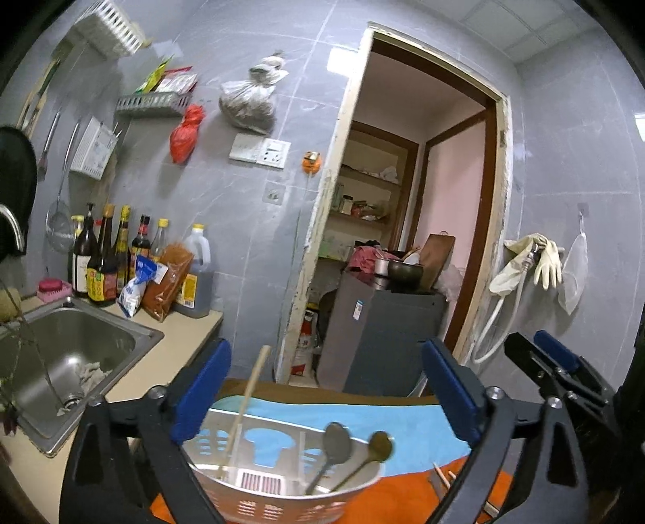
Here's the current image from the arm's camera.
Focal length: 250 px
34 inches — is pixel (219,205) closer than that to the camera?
Yes
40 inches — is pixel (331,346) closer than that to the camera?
No
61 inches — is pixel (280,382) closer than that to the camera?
Yes
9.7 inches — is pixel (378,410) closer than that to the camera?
No
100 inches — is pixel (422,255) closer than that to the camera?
Yes
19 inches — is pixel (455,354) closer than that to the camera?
No
